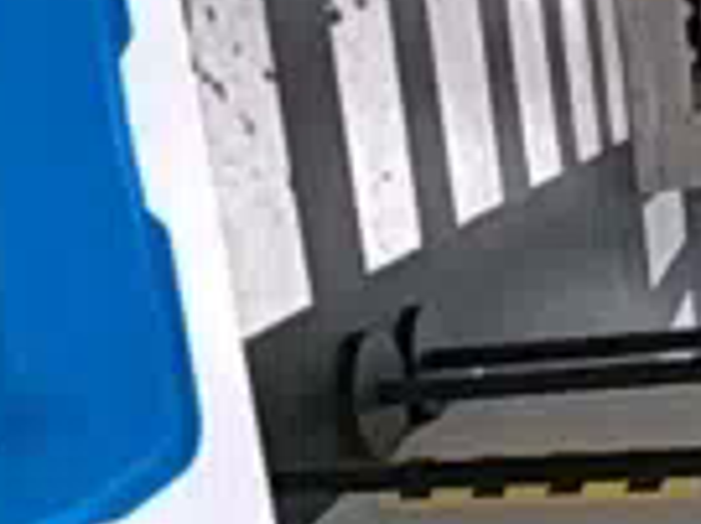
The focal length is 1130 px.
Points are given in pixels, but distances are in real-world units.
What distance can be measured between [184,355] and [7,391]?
0.260 ft

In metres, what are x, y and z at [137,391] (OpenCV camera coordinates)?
(-0.096, 0.062, 0.567)

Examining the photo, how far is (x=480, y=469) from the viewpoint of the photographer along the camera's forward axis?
1.86m

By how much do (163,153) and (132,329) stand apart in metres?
0.17

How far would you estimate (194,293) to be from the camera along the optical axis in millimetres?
723

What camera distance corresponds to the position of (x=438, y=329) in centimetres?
331.3

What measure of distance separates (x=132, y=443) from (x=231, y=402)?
0.611 ft

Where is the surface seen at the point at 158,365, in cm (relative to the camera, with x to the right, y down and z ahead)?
(-8.7, 5.0, 56.5)

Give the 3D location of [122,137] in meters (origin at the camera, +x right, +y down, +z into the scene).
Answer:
(-0.100, -0.057, 0.553)

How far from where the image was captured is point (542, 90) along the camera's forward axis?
469.6 centimetres

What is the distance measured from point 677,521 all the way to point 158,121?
6.984 feet

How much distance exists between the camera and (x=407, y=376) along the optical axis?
3.03 meters

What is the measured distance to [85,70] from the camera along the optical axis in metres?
0.55

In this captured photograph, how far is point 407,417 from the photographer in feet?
9.78

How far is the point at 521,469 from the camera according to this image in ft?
6.04

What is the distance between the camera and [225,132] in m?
2.32
